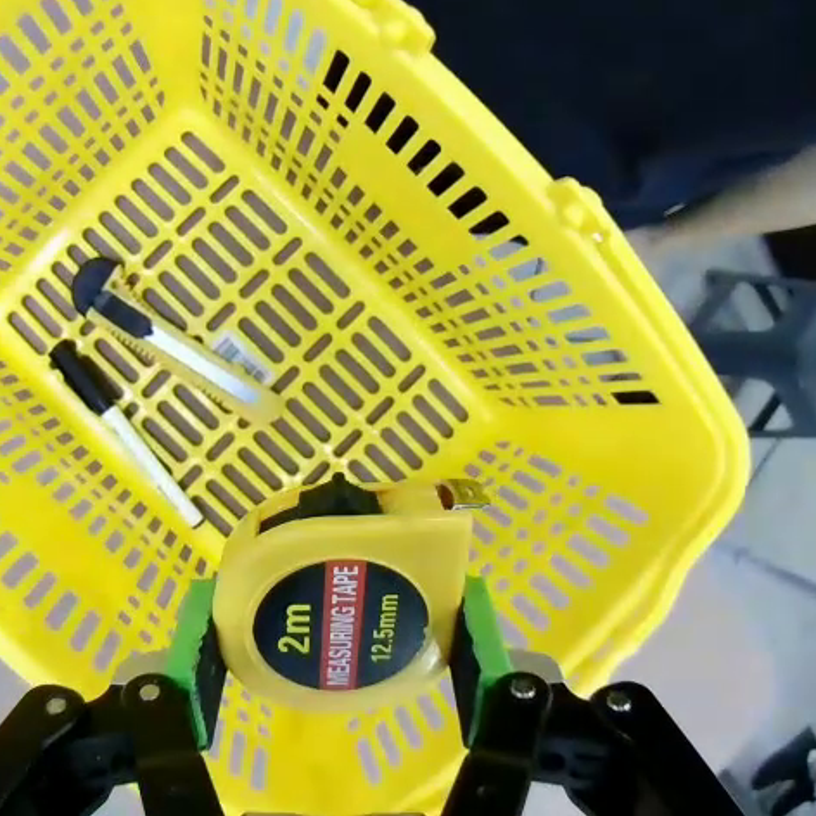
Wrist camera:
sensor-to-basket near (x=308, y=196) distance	13 inches.
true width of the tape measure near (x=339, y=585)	2 inches.
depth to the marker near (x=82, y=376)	14 inches.
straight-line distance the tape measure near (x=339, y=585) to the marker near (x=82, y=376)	11 inches.
